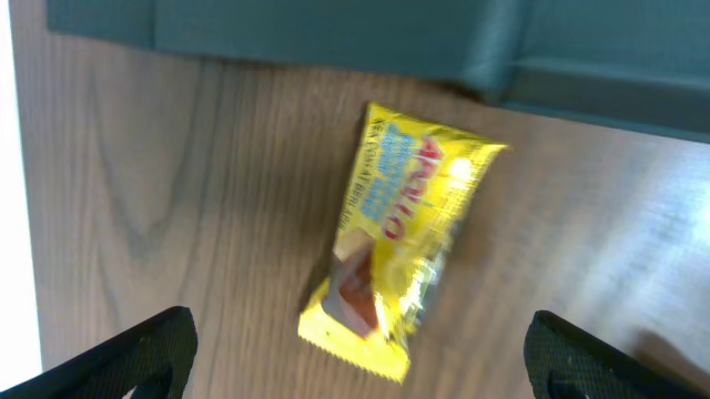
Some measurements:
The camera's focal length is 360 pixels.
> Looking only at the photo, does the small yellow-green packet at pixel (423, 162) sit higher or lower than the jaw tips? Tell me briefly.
The small yellow-green packet at pixel (423, 162) is higher in the photo.
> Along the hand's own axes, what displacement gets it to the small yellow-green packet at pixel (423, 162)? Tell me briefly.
1 inch right, 1 inch up and 2 inches forward in the hand's frame.
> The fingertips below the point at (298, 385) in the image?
No.
